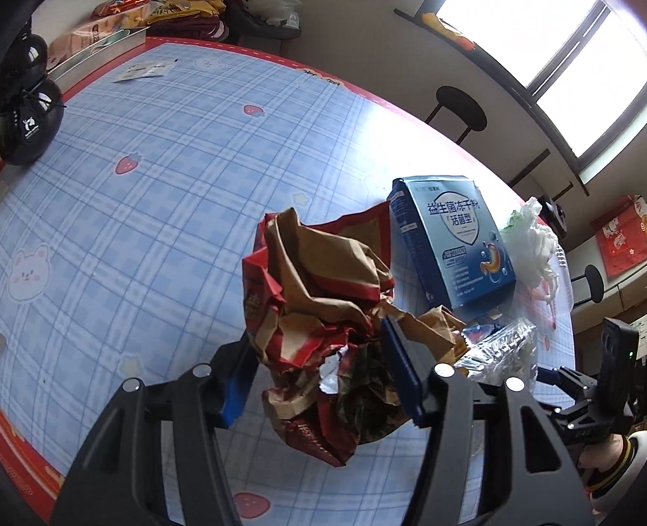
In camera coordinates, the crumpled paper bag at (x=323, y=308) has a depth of 10.0 centimeters.
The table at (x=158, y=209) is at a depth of 16.9 centimeters.
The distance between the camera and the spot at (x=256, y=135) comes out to 24.0 centimeters.
